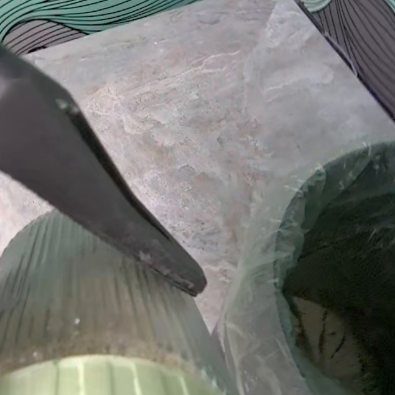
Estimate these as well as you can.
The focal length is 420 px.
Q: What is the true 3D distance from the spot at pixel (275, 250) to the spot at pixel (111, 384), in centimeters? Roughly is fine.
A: 19 centimeters
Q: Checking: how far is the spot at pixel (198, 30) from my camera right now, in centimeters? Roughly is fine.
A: 71 centimeters
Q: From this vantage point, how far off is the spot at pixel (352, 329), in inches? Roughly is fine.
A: 19 inches
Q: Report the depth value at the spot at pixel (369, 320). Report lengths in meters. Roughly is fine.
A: 0.45 meters
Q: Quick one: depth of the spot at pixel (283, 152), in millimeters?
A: 613 millimeters
